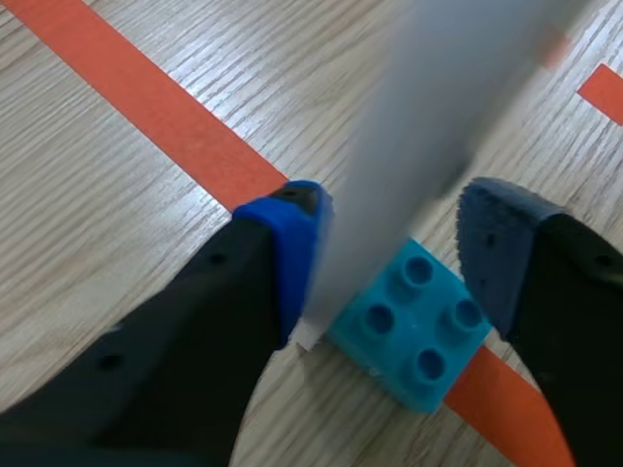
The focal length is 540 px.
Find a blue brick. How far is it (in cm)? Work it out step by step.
Position in the image: (407, 321)
Edge pixels: (374, 376), (460, 280)
Size in the image = √((460 - 374)² + (376 - 280)²) = 129 px
True size ≈ 3.3 cm
Depth = focal length × true size / size in the image = 540 × 3.3 / 129 = 13.8 cm
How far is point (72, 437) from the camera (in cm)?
6.0
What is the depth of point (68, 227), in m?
0.157
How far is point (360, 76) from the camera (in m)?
0.187
